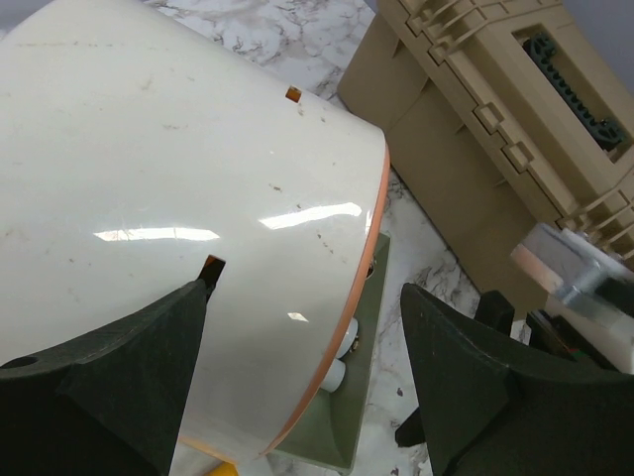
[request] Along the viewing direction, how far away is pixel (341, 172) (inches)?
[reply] 7
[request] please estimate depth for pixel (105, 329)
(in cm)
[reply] 10
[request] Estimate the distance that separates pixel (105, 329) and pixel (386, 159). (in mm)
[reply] 156
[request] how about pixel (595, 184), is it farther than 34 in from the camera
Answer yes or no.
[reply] no
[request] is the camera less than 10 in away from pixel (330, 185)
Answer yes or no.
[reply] yes
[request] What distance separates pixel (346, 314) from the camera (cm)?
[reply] 17
